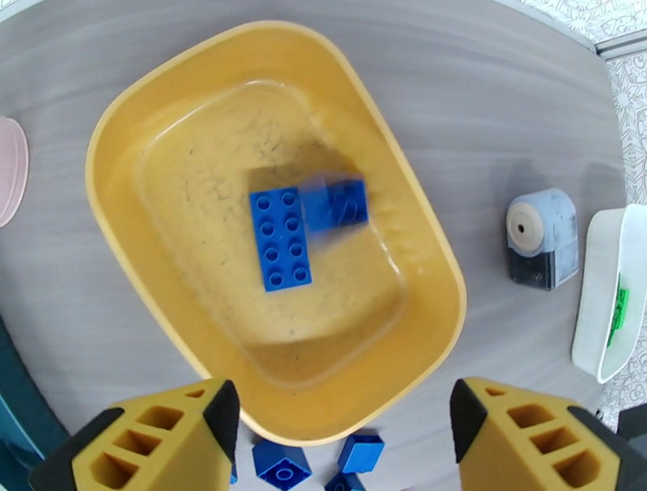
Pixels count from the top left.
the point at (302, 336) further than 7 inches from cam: Yep.
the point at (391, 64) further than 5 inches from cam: Yep.
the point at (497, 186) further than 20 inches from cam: Nope.
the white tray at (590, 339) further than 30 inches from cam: Nope.
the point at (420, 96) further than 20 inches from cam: Nope.
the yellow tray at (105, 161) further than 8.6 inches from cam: Nope.
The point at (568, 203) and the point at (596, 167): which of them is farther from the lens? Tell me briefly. The point at (596, 167).
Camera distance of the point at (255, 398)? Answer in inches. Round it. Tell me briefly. Around 8 inches.
